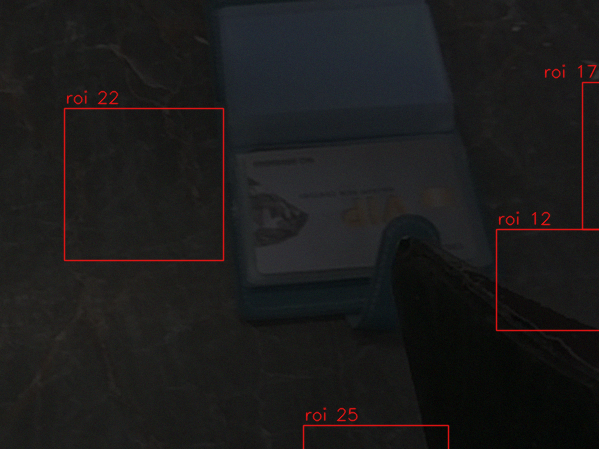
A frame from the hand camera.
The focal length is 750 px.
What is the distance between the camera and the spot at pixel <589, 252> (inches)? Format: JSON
{"answer_in": 12.6}
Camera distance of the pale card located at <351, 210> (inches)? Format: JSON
{"answer_in": 11.9}
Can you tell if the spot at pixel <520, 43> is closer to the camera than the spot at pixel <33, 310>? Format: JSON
{"answer": false}
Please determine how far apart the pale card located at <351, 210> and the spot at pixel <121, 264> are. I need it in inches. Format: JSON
{"answer_in": 3.7}
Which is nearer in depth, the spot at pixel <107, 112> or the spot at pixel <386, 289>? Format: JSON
{"answer": "spot at pixel <386, 289>"}
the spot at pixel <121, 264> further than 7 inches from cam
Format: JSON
{"answer": true}
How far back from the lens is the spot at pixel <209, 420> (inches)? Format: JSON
{"answer_in": 10.8}
